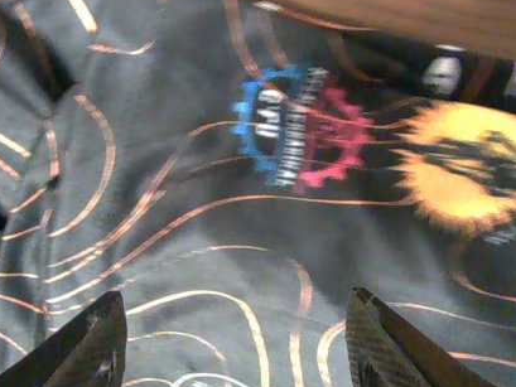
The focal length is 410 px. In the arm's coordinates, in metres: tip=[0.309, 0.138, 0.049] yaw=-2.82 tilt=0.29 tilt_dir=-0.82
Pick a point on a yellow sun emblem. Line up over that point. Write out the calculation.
Yellow sun emblem: at (477, 168)
Where the gripper would land: (247, 266)
Gap right in the picture ≈ 0.062 m
Gap up in the picture ≈ 0.034 m
Picture right, in the arm's axes = (cos(yaw), sin(yaw)) = (cos(-2.82), sin(-2.82)) = (-0.949, -0.316)
Picture up, in the arm's axes = (-sin(yaw), cos(yaw)) = (0.316, -0.949)
Move = gap right * picture right + gap up * picture up = 0.062 * (-0.949, -0.316) + 0.034 * (0.316, -0.949) = (-0.048, -0.052) m
New position = tip + move = (0.309, 0.138) + (-0.048, -0.052) = (0.261, 0.086) m
Length of the move = sqrt((-0.048)^2 + (-0.052)^2) = 0.071 m
Lined up before moving (within 0.02 m)? 0.071 >= 0.02, so no
